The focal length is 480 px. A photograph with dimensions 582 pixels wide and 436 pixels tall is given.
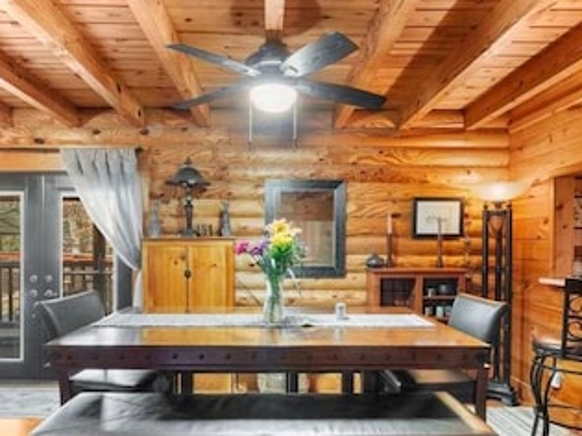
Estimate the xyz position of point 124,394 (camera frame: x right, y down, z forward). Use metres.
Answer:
(-0.87, 0.92, 2.40)

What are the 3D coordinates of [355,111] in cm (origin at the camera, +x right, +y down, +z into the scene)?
(59, -97, 452)

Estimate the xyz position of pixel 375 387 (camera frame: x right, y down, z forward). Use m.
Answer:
(0.46, 0.92, 2.53)

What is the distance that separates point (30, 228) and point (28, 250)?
0.22 metres

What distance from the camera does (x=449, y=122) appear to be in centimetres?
477

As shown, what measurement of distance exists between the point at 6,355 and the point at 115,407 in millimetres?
3321

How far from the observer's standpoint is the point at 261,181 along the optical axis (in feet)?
15.3

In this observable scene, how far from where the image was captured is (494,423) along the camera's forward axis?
3613mm

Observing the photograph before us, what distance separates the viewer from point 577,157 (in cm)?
379

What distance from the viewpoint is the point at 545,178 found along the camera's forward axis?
4163 millimetres

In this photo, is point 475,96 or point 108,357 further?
point 475,96

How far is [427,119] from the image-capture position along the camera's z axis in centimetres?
478

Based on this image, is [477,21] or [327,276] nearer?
[477,21]

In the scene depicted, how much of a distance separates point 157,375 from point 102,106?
2.92 metres

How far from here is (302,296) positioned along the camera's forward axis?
4636 mm

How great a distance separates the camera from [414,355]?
2.09 metres

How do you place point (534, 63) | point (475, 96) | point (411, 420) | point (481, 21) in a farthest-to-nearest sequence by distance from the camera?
point (475, 96) > point (534, 63) > point (481, 21) > point (411, 420)

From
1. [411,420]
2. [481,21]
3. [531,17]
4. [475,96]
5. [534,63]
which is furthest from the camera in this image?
[475,96]

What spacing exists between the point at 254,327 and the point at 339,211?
239 centimetres

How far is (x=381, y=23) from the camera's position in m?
2.61

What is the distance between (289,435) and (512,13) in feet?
7.40

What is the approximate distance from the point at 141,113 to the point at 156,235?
1.16 meters
